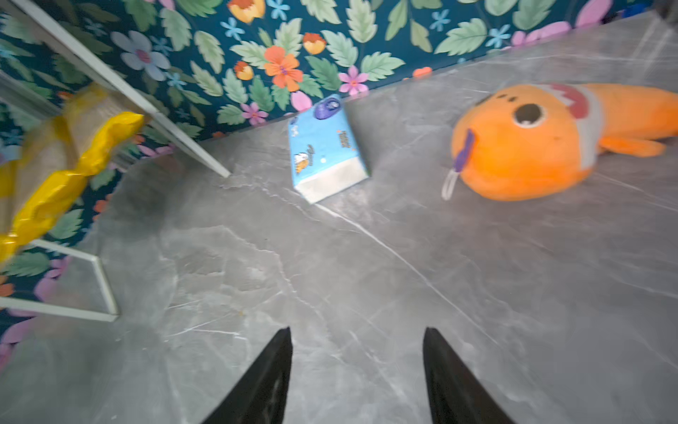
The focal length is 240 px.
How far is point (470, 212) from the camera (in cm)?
27.7
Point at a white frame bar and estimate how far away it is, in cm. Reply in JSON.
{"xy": [81, 255], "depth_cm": 48.5}
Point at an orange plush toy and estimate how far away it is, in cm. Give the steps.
Location: (530, 139)
Endpoints: (563, 84), (567, 188)
Size in the image = sqrt((567 - 563)^2 + (188 - 84)^2) = 104 px
Real size ≈ 9.0 cm
Depth = focal length * real size / size in the image = 240 * 9.0 / 104 = 20.8 cm
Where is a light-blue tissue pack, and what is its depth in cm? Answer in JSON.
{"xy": [328, 166], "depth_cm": 31.2}
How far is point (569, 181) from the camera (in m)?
0.195
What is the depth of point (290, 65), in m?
0.454
